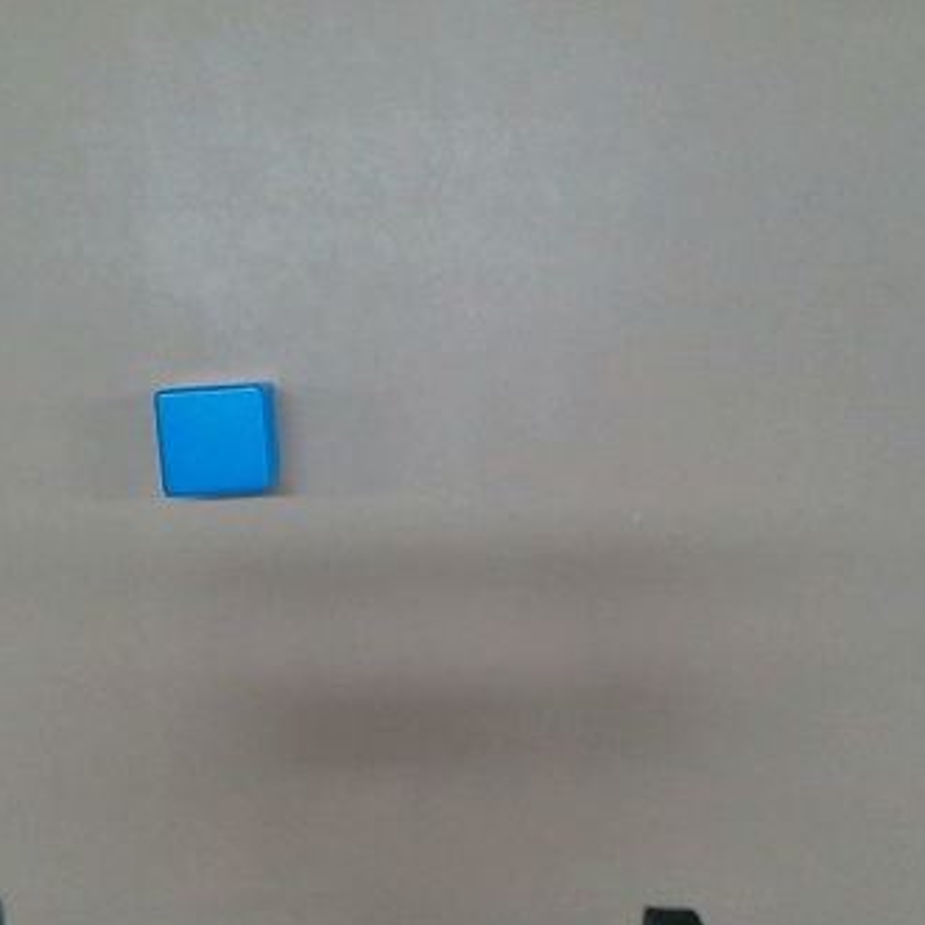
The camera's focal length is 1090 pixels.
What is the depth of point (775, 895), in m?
0.591
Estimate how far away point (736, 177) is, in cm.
52.5
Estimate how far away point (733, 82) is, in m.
0.518
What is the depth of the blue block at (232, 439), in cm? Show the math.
Real size ≈ 5.3 cm
Opposite edges: (161, 446), (275, 436)
Size in pixels = sqrt((275 - 161)^2 + (446 - 436)^2) = 114 px
Distance = focal length * real size / size in pixels = 1090 * 5.3 / 114 = 50.7 cm
